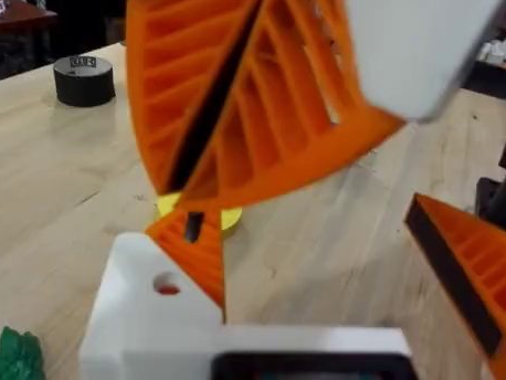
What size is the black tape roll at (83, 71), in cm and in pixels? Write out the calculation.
Actual size ≈ 8.1 cm
Edges: (55, 81), (113, 81)
Size in pixels = 113 - 55 = 58 px
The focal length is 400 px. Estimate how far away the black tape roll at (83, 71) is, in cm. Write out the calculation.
Distance from the camera = focal length × actual size / size in pixels = 400 × 8.1 / 58 = 55.9 cm
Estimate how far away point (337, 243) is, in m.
0.42
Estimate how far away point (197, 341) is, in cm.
8.7
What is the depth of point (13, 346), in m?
0.27
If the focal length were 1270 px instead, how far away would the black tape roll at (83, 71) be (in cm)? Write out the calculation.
Distance from the camera = focal length × actual size / size in pixels = 1270 × 8.1 / 58 = 177.4 cm
